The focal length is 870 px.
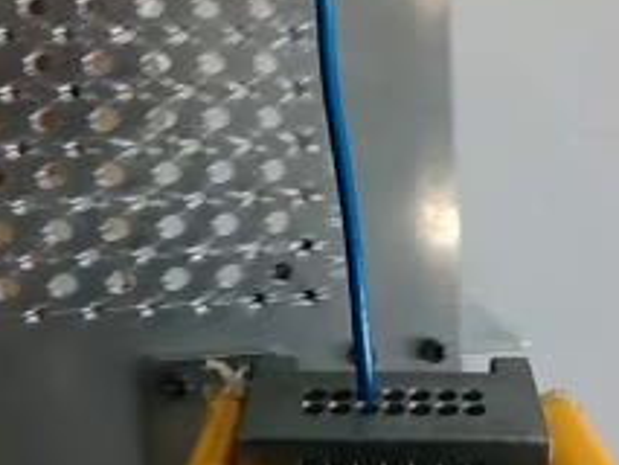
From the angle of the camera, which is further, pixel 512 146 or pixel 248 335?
pixel 512 146

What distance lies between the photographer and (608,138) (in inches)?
15.28

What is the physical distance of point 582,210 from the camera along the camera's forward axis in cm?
38.8

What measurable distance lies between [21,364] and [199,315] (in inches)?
2.60

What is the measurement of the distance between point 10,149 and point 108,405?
100 mm

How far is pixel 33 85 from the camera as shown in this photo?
0.326 metres

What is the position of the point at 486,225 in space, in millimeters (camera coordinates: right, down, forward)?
(78, -3, 380)

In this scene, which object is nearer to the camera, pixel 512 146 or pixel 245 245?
pixel 245 245

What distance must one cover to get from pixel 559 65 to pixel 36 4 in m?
0.213

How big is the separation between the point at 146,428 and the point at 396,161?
141 millimetres

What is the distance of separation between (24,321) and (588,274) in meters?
0.239

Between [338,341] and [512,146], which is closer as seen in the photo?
[338,341]

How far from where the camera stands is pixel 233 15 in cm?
33.3

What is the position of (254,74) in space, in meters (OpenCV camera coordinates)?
(-0.020, -0.059, 0.335)

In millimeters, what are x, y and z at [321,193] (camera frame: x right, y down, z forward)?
(5, -15, 340)

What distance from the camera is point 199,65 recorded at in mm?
332

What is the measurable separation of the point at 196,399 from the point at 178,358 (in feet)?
0.055

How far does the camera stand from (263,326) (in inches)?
13.40

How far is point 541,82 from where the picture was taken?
38.2cm

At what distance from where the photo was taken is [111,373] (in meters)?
0.335

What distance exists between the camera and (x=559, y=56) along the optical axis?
382mm
